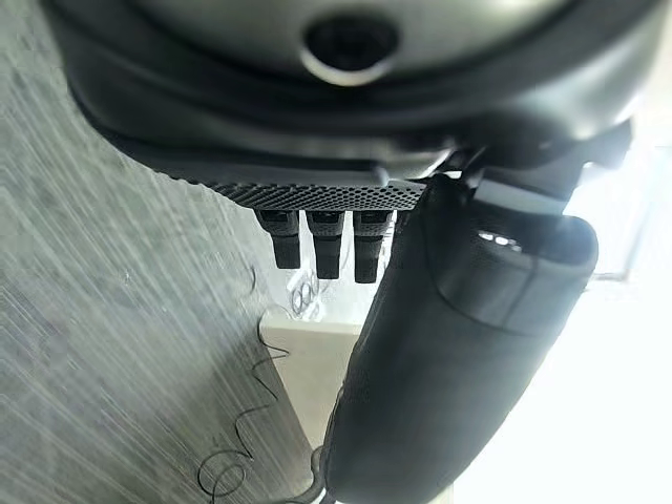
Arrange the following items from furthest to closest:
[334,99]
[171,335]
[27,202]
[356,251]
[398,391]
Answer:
[171,335]
[27,202]
[356,251]
[398,391]
[334,99]

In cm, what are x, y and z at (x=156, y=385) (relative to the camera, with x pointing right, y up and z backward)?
(-52.1, -32.2, -85.9)

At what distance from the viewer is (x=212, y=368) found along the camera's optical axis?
3.448ft

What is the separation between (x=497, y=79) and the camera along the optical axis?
1.74 inches

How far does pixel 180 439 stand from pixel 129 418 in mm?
203

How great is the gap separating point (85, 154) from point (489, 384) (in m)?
0.881

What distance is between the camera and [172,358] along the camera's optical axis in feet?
2.960

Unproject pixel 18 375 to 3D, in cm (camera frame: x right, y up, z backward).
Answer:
(-61.3, -20.2, -57.9)

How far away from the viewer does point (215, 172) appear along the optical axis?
0.060m

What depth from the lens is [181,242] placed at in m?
0.915

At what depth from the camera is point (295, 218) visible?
0.147m

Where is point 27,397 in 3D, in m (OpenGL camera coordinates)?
(-0.610, -0.248, -0.593)

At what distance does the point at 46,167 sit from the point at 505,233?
2.760 feet

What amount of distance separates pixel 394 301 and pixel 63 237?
823 millimetres

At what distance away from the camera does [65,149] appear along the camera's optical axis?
2.078ft

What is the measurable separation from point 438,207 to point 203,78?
0.043m

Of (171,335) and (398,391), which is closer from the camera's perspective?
(398,391)

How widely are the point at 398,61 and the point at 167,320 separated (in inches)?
39.27

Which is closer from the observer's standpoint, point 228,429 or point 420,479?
point 420,479

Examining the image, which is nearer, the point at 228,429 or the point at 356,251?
the point at 356,251

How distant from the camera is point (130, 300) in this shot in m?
0.778

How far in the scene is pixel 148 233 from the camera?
81.4 cm

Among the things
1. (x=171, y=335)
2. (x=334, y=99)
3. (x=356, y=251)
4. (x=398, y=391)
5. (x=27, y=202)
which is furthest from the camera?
(x=171, y=335)
